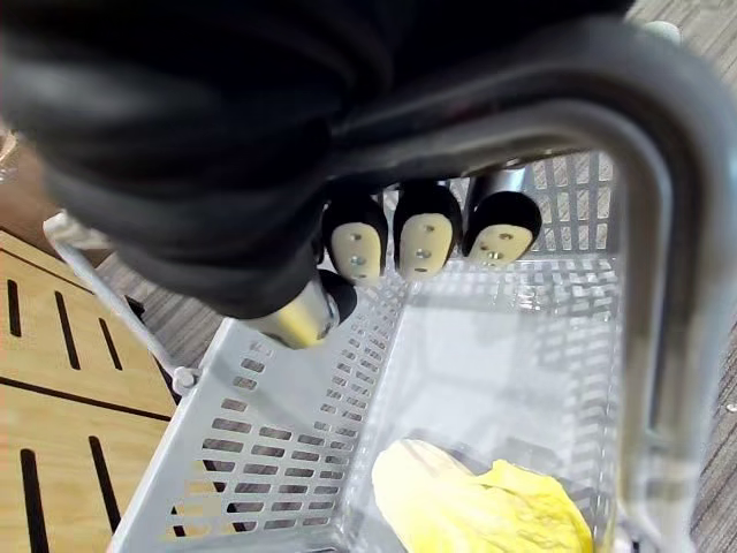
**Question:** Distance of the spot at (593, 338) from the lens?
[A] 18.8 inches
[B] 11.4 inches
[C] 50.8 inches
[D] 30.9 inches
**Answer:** B

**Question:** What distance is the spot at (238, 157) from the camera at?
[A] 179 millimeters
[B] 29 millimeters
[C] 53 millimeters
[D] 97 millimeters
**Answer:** C

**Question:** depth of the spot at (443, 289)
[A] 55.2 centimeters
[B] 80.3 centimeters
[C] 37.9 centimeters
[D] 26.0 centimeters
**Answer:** C

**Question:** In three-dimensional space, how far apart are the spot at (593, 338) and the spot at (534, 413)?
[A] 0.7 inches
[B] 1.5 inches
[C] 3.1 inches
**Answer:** C

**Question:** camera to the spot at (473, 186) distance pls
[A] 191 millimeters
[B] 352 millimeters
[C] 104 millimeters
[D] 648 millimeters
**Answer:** C

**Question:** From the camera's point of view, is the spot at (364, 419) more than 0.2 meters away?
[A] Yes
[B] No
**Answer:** A

